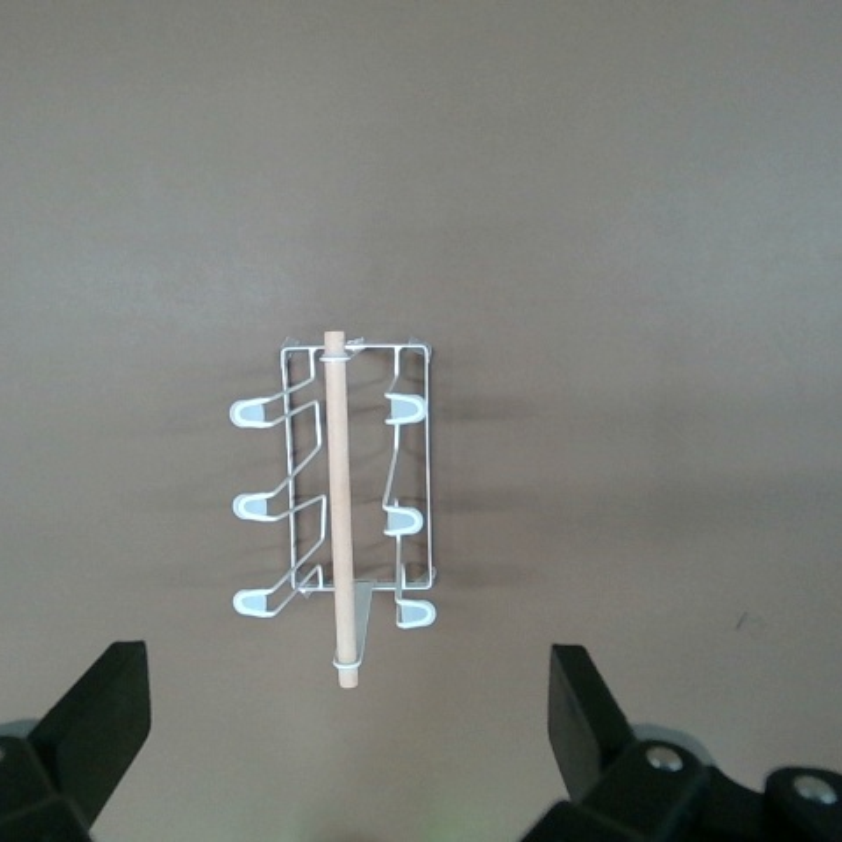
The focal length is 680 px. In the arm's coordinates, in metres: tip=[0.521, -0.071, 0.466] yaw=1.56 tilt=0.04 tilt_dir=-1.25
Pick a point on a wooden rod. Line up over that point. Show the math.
Wooden rod: at (334, 341)
Going straight down, the gripper lands at: (399, 445)
Offset right in the image ≈ -0.036 m
Offset up in the image ≈ 0.091 m
Image right, in the arm's axes = (cos(yaw), sin(yaw)) = (cos(1.56), sin(1.56)) = (0.011, 1.000)
Image up, in the arm's axes = (-sin(yaw), cos(yaw)) = (-1.000, 0.011)
Move = offset right × image right + offset up × image up = -0.036 × (0.011, 1.000) + 0.091 × (-1.000, 0.011) = (-0.091, -0.035) m
Goal = tip + move = (0.521, -0.071) + (-0.091, -0.035) = (0.430, -0.106) m
Length of the move = √((-0.091)² + (-0.035)²) = 0.097 m
Lined up to begin with (within 0.02 m)? 0.097 ≥ 0.02, so no
